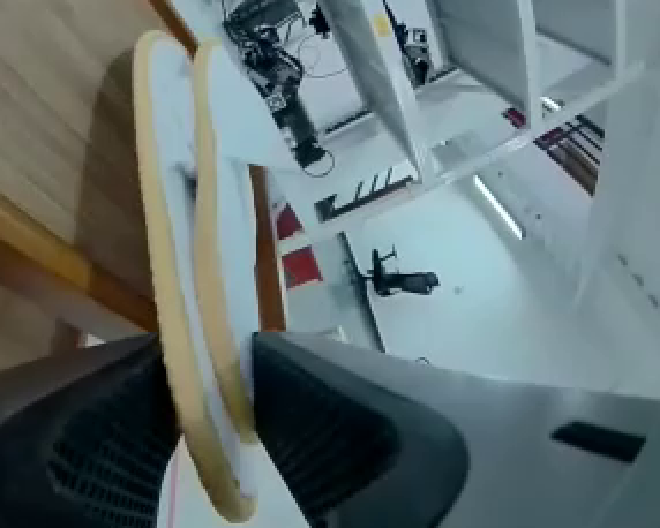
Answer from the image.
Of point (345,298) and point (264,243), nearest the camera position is point (264,243).
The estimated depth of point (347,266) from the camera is 5.38 m.
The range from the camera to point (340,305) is 4.98 m.
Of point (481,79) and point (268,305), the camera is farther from point (481,79).
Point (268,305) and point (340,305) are 4.77 m apart.
